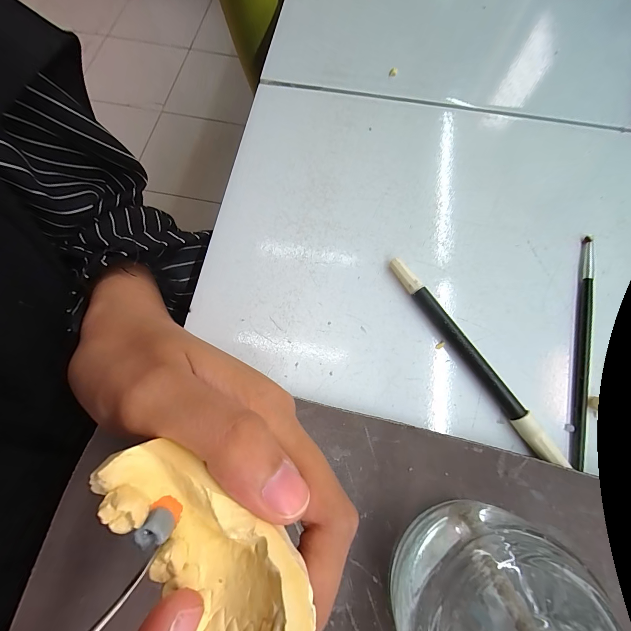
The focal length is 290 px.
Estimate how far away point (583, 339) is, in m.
0.167
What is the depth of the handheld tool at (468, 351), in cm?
16.3
